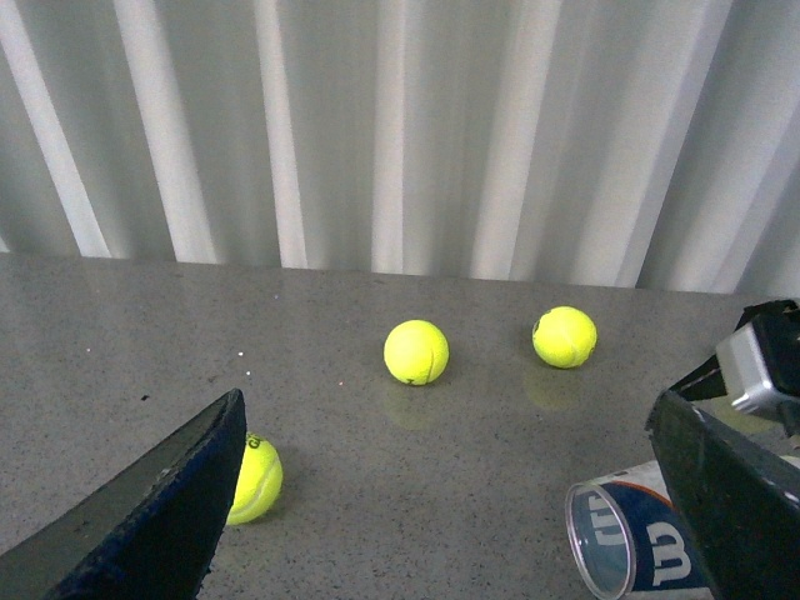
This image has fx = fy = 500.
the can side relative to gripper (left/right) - Right
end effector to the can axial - 10.2 cm
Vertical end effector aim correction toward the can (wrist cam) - Down
